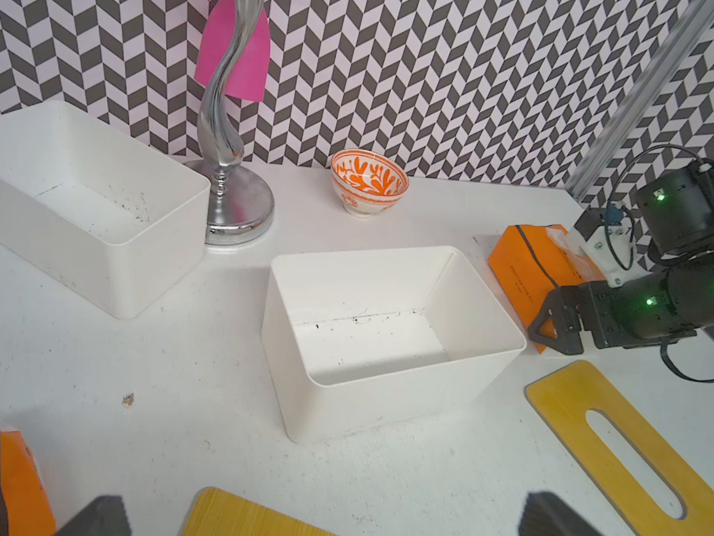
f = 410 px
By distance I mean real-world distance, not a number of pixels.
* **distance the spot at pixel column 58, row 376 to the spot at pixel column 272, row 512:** 21.0 cm
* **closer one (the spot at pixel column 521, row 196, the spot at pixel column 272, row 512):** the spot at pixel column 272, row 512
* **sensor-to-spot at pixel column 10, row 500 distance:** 20.2 cm
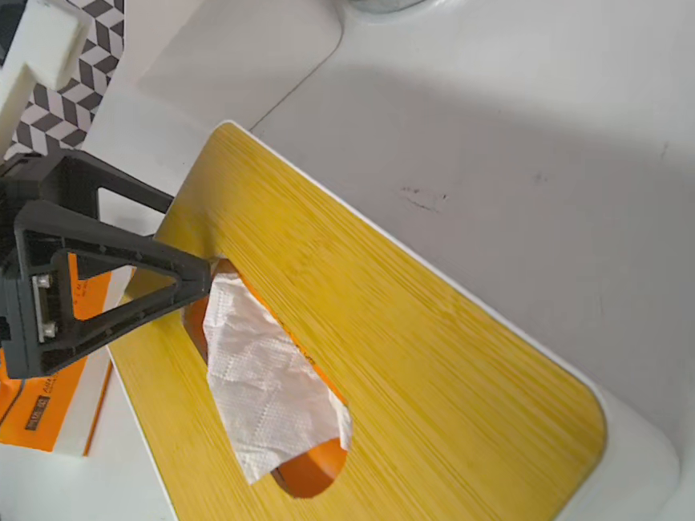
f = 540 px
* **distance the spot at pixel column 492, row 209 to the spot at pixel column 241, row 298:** 12.2 cm
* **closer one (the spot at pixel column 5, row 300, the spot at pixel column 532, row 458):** the spot at pixel column 532, row 458
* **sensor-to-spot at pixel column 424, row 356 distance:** 15.5 cm
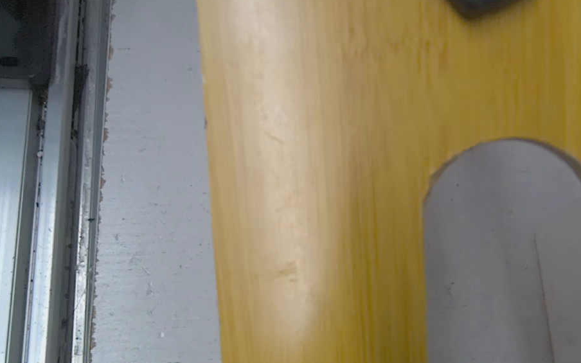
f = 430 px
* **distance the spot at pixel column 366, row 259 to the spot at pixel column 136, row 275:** 18.7 cm
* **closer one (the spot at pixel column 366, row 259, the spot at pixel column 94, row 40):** the spot at pixel column 366, row 259
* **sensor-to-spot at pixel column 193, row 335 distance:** 23.2 cm
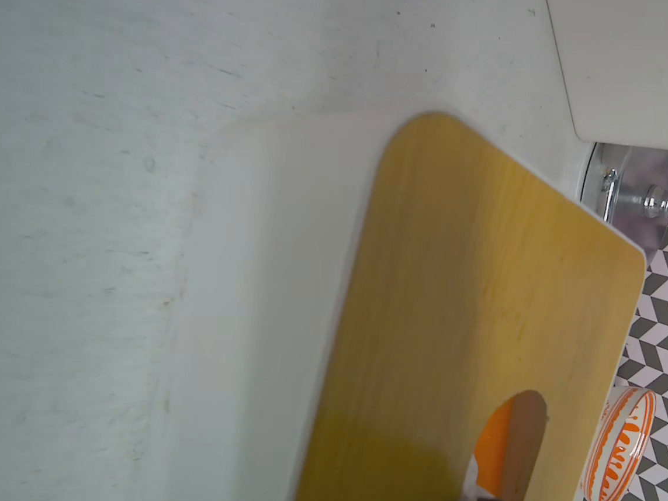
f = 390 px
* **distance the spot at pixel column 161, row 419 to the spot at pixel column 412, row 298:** 11.4 cm
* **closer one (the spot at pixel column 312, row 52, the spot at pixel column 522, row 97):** the spot at pixel column 312, row 52
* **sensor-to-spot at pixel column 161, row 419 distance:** 14.8 cm
